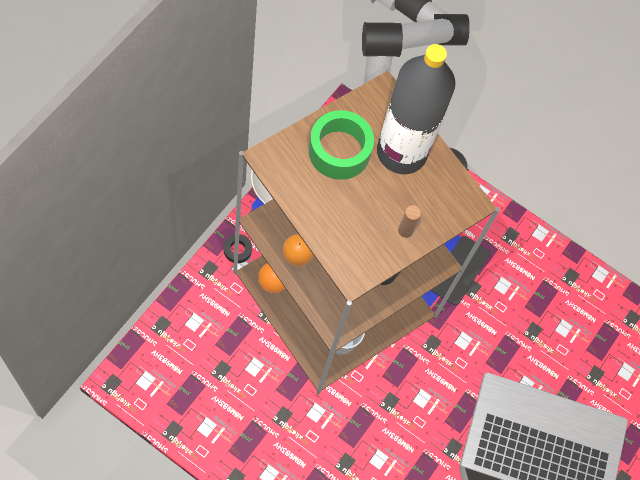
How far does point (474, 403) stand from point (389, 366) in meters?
0.193

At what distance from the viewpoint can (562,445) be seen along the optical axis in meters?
2.280

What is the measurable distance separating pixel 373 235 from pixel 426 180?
0.139 meters

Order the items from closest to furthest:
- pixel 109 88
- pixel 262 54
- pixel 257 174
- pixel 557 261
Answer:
pixel 257 174 < pixel 109 88 < pixel 557 261 < pixel 262 54

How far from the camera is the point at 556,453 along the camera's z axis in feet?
7.457

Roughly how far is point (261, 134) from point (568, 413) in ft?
5.183

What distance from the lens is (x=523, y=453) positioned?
7.440 feet

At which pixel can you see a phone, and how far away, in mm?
(468, 275), 2411 mm

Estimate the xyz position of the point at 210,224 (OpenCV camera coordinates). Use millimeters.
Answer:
(-337, -48, 3400)

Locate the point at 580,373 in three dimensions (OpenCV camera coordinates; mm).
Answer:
(555, 285, 2357)

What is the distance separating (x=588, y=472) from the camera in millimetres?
2264

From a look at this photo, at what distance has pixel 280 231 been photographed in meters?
2.109

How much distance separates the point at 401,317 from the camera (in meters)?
2.362

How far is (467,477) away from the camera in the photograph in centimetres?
216.3

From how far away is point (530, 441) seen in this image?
89.67 inches

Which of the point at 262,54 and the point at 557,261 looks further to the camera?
the point at 262,54

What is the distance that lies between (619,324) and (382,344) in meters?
0.527

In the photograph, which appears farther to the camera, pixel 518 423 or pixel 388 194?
pixel 518 423
